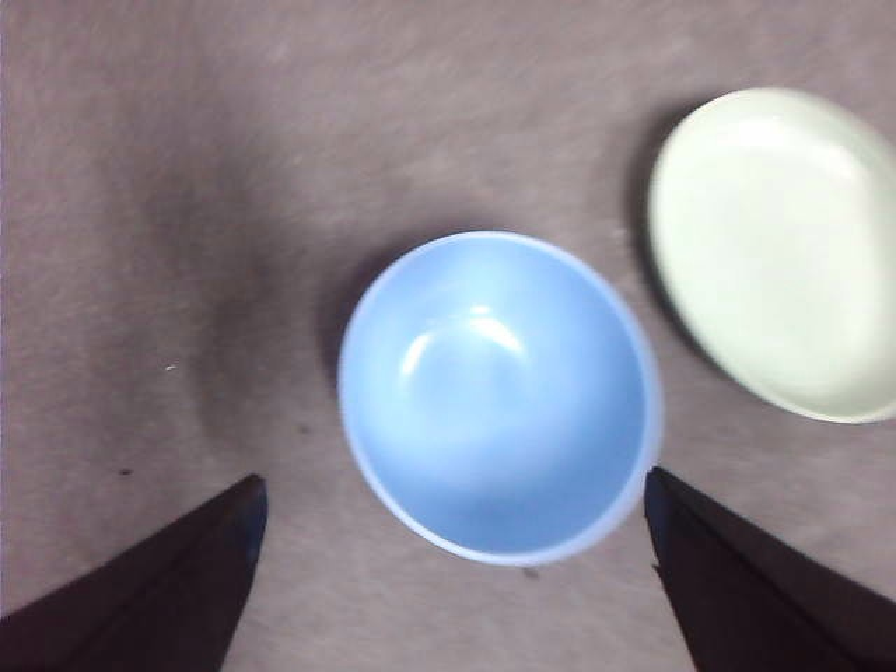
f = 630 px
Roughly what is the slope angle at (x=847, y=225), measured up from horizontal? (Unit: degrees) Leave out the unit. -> 8
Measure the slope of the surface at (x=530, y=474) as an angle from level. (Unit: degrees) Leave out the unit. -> 38
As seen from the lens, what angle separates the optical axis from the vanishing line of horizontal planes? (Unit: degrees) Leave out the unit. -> 70
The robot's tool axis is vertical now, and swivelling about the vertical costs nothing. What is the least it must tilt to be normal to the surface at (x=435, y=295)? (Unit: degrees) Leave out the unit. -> 56
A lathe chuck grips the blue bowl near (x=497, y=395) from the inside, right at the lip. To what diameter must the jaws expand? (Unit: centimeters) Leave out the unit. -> 13.0
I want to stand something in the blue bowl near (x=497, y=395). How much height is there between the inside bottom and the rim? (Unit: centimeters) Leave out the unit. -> 4.7
